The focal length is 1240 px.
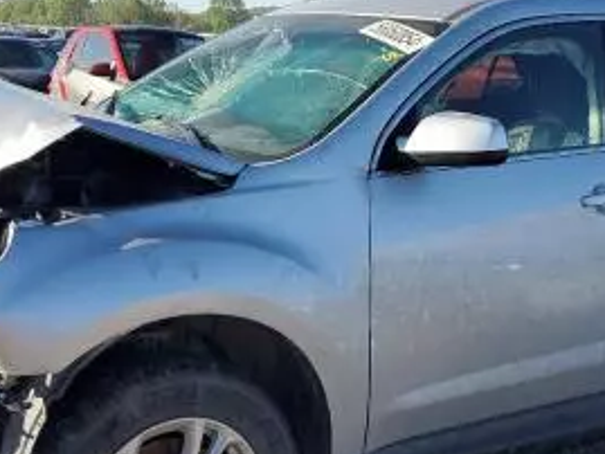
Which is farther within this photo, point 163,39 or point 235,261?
point 163,39

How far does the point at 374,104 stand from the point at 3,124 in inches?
44.2

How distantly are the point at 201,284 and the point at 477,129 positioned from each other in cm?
93

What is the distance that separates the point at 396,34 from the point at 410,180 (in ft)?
2.13

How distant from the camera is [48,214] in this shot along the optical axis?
3408 mm

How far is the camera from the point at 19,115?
359 cm

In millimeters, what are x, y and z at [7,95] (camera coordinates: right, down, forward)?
(-930, -416, 3918)

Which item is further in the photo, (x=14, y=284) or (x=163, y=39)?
(x=163, y=39)

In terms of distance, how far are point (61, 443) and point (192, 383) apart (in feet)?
1.24

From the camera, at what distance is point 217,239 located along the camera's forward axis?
3440 mm

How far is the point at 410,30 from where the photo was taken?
418 cm

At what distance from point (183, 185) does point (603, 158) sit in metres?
1.58

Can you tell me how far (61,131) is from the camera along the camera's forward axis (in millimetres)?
3322

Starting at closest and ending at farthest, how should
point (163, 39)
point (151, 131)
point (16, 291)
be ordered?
1. point (16, 291)
2. point (151, 131)
3. point (163, 39)

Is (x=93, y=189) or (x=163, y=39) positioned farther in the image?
(x=163, y=39)

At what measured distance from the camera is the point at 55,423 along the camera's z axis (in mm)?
3227

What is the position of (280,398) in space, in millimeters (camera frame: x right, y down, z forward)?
(-67, 513, 3720)

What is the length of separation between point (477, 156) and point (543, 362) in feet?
2.91

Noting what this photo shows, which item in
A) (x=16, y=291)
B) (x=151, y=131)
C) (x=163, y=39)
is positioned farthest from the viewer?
(x=163, y=39)

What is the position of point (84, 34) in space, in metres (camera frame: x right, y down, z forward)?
(-2.75, -2.43, 15.59)

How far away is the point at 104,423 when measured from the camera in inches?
128

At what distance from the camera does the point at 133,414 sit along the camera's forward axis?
3.28 m

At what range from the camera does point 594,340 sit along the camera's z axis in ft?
13.9
